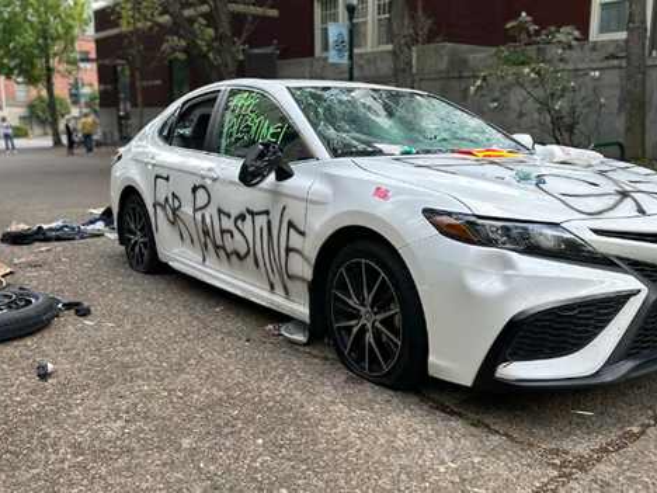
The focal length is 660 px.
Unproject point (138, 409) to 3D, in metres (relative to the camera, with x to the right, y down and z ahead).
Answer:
(-0.88, 0.75, 3.08)

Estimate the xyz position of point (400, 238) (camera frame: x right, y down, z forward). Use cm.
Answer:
(32, -4, 293)

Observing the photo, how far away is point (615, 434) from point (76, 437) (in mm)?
2291

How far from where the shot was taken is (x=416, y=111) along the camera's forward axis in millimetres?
4236

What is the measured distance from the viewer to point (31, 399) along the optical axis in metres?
3.21

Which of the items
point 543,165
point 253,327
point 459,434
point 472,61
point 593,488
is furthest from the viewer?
point 472,61

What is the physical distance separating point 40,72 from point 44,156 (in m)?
9.09

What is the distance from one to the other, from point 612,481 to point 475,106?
12.5 metres

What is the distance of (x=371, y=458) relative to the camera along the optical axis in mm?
2614

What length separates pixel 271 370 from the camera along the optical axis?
3535 mm

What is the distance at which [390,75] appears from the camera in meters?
17.6

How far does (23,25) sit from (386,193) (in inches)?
1351

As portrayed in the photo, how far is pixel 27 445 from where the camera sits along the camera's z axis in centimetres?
276

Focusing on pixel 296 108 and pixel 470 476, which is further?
pixel 296 108

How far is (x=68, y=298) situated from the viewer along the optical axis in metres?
4.96

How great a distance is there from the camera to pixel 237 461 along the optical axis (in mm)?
2613

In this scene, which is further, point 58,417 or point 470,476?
point 58,417

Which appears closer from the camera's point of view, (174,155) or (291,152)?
(291,152)

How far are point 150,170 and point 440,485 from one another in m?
3.54

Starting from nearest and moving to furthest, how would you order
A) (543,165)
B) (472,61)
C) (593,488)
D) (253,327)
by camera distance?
(593,488) < (543,165) < (253,327) < (472,61)

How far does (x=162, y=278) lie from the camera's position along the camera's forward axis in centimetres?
546

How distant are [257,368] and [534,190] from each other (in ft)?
5.64

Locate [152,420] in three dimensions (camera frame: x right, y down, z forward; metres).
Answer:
(-0.78, 0.78, 2.97)
